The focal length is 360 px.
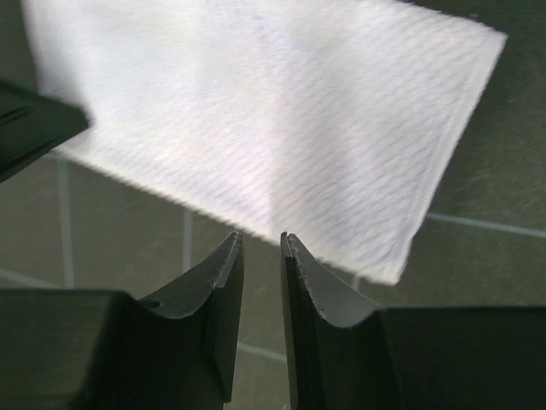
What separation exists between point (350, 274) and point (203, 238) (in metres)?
0.094

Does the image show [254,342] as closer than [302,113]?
No

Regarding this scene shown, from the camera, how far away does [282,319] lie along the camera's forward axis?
0.224 meters

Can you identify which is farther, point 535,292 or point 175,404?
point 535,292

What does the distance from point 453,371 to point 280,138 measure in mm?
164

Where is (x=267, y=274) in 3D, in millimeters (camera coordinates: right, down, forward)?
(-3, 42, 220)

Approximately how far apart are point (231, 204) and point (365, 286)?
0.089 meters

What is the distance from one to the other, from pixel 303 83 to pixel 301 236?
0.080 m

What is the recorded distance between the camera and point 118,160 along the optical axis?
0.724 ft

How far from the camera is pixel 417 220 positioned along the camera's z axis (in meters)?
0.177

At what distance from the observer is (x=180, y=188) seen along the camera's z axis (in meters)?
0.212

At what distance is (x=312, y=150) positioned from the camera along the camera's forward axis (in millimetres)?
184

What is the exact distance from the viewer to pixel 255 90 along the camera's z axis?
185mm

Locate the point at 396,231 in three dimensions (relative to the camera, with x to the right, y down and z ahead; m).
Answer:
(0.062, 0.014, 0.182)

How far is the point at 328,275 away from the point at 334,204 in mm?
92

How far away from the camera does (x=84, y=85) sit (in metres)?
0.215

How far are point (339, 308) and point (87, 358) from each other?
0.178 feet

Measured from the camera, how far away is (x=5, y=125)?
178mm

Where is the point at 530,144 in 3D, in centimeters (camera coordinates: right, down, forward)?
(11.7, -2.8, 16.3)

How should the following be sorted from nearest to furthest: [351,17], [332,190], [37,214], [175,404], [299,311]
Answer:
[175,404] < [299,311] < [351,17] < [332,190] < [37,214]

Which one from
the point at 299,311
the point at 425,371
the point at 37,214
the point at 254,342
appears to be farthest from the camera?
the point at 37,214

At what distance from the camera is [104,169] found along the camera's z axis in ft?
0.742
